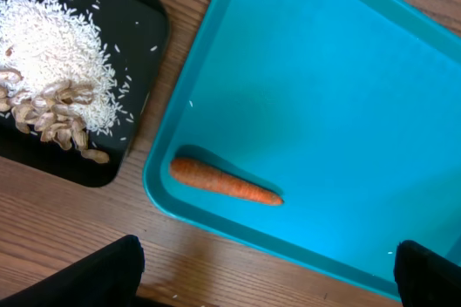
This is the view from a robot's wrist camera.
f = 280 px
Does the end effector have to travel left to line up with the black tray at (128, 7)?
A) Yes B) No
A)
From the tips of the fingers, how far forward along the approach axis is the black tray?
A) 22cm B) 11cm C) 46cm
A)
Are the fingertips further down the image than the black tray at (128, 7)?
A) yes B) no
A)
